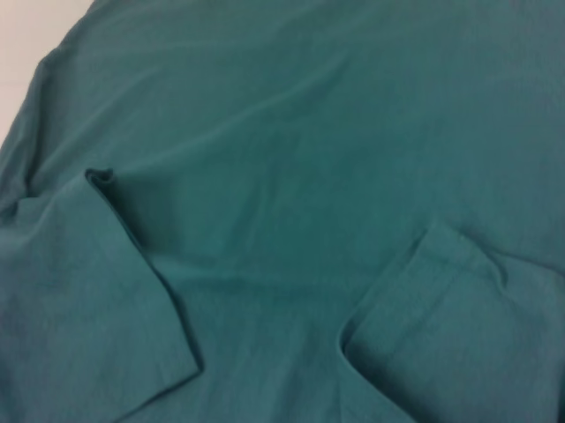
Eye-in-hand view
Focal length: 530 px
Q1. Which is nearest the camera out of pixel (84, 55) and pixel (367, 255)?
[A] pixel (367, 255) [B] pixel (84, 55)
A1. A

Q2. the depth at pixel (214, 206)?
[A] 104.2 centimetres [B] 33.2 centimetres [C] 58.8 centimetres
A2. B

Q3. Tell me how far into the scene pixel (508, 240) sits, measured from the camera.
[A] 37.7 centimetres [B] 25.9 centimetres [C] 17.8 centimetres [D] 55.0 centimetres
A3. B

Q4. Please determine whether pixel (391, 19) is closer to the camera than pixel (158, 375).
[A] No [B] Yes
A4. A

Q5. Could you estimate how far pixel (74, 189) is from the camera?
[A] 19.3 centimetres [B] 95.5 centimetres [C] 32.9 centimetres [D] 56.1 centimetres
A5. C

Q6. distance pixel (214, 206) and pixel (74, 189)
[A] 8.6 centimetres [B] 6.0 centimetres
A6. A

